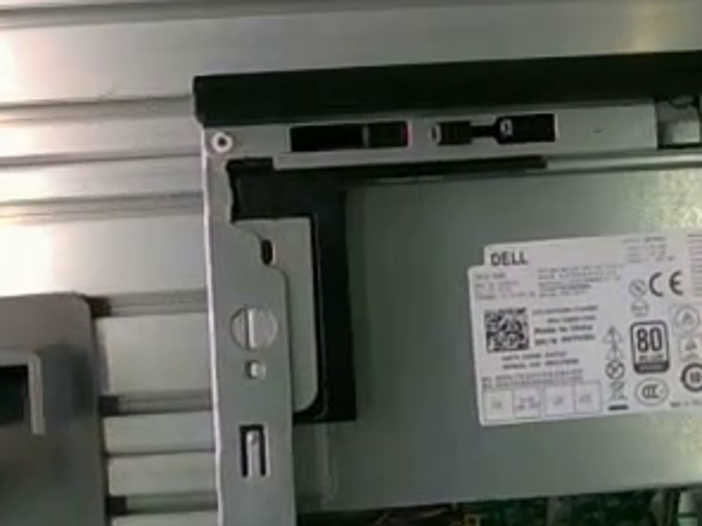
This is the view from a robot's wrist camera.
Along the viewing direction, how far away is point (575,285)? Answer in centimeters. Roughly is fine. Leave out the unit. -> 22
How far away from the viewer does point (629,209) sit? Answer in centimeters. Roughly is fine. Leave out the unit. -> 22
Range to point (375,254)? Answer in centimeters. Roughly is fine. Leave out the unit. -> 22
